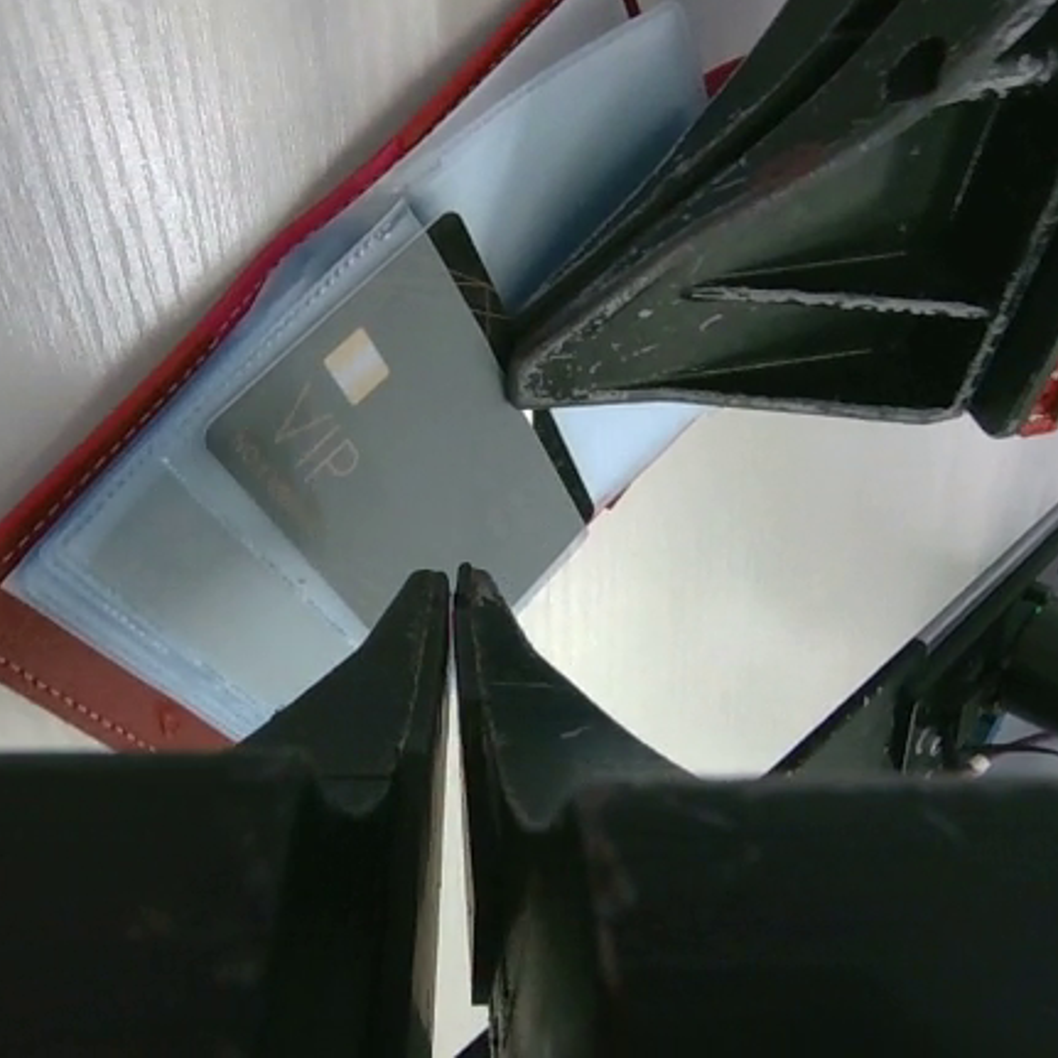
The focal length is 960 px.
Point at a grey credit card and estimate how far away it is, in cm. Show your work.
Location: (379, 443)
Edges: (308, 558), (501, 388)
Apparent span = √((501 − 308)² + (558 − 388)²) = 257 px
True span ≈ 4.7 cm
Distance from the camera = focal length × true span ÷ apparent span = 960 × 4.7 ÷ 257 = 17.6 cm
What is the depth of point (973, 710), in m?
0.448
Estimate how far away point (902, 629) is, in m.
0.404
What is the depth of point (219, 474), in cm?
14.9
